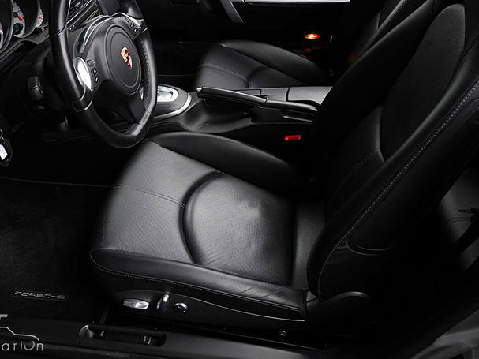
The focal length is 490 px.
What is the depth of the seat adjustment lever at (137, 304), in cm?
96.5
